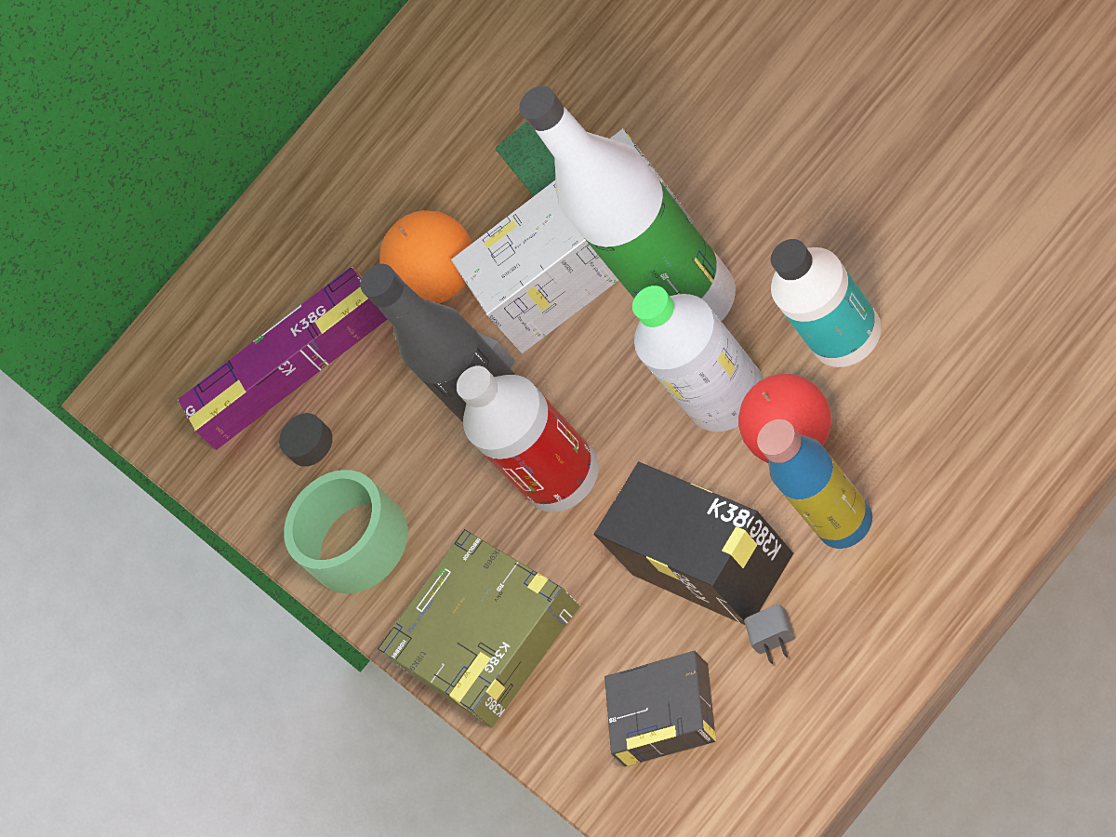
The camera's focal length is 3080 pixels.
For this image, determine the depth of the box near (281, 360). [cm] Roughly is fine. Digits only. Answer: 270
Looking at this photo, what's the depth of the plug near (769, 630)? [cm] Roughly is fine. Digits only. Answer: 236
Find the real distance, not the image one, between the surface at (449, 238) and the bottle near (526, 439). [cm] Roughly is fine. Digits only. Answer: 27
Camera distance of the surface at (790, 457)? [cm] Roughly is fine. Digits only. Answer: 229
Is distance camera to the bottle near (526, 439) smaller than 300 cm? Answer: Yes.
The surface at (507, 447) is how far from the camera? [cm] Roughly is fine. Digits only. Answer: 244
